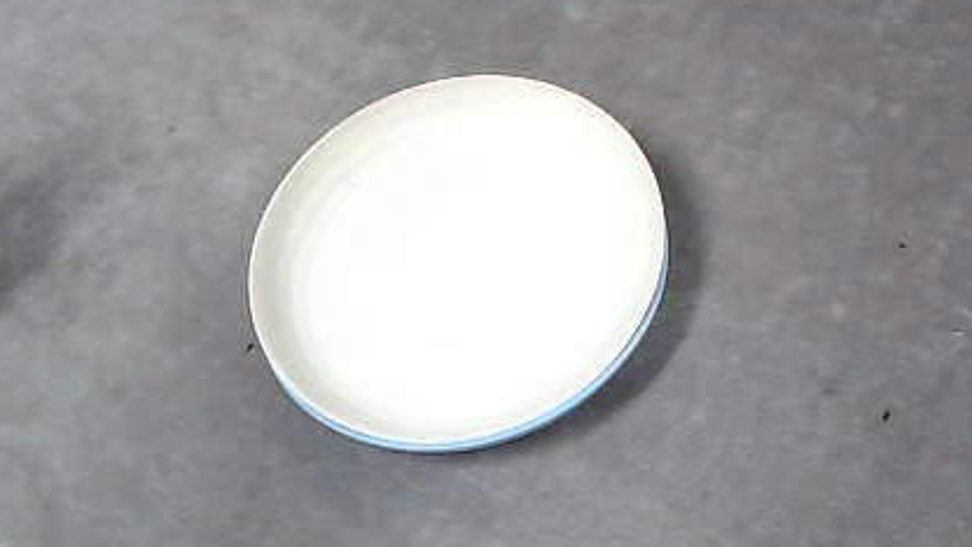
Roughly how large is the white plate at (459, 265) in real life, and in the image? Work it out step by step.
Real span ≈ 20.0 cm
Edge pixels: (256, 331), (659, 197)
Span in the image = √((659 − 256)² + (331 − 197)²) = 425 px
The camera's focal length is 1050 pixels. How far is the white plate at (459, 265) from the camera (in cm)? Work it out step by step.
Depth = focal length × real span / span in the image = 1050 × 20.0 / 425 = 49.4 cm
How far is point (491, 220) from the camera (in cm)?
52.7
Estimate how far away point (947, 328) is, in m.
0.449
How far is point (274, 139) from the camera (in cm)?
61.3
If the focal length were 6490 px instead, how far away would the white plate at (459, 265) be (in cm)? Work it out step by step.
Depth = focal length × real span / span in the image = 6490 × 20.0 / 425 = 305.4 cm
